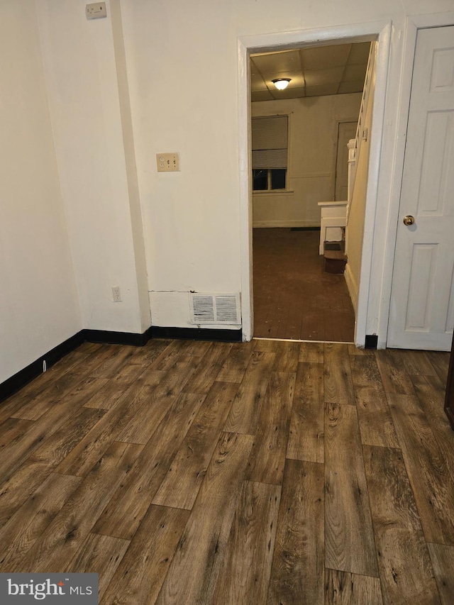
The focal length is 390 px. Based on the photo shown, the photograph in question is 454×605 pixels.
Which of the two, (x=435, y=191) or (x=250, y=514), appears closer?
(x=250, y=514)

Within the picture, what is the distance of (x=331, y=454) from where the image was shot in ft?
5.80

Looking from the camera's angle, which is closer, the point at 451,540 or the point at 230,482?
the point at 451,540

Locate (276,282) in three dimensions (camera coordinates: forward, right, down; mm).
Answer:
(4738, 603, -243)

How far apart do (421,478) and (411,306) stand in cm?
142

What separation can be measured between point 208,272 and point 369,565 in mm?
2136

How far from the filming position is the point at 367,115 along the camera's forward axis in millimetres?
3354

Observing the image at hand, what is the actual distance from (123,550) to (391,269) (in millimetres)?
2285

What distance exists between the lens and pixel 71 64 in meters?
2.63

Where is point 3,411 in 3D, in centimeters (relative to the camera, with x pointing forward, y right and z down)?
(222, -128, 62)

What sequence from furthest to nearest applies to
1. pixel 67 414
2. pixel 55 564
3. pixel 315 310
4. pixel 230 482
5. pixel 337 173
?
pixel 337 173 > pixel 315 310 > pixel 67 414 > pixel 230 482 > pixel 55 564

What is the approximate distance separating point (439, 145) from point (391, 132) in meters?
0.30

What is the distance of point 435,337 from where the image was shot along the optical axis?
275 centimetres

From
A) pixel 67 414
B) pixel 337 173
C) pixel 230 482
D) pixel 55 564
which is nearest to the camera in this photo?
pixel 55 564

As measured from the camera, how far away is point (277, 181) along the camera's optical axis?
359 inches

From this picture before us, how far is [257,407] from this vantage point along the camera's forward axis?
7.12 ft

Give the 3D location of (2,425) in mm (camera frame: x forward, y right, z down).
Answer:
(2086, -1208, 660)

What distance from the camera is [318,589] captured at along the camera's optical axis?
3.92ft

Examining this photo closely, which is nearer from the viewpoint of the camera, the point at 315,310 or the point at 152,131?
the point at 152,131

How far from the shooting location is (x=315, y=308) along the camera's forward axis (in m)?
3.80

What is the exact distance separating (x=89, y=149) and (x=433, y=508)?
9.43 ft

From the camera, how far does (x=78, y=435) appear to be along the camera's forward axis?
1.98m

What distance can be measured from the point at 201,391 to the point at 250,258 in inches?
42.8
